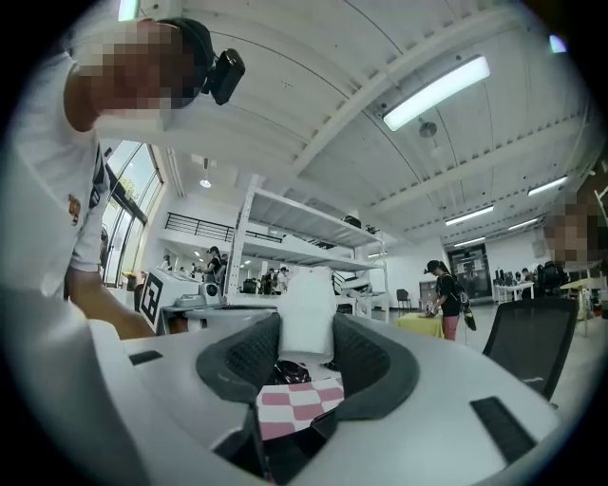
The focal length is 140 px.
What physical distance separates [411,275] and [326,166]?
5.180 m

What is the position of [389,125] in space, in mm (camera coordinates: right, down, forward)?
(806, -1146, 1042)

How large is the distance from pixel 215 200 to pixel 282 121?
266.55 inches

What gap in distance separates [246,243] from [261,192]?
0.466 m

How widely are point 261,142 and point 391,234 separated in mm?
3889

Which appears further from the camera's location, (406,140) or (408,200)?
(408,200)

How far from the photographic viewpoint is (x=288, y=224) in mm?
1773

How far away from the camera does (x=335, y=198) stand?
2.537m

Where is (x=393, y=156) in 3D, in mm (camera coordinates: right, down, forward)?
(1308, -1306, 1747)

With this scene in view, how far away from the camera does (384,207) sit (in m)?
2.808

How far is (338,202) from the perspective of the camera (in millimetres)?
2627

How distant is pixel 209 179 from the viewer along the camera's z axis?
5.304 m

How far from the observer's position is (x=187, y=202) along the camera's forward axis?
574.1 centimetres

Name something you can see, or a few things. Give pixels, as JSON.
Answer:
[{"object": "pink-checked tablecloth", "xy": [301, 401]}]

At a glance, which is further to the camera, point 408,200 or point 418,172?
point 408,200

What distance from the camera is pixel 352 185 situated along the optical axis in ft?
8.195

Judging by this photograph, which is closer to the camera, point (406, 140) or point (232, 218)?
point (406, 140)

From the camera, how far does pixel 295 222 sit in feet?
5.615
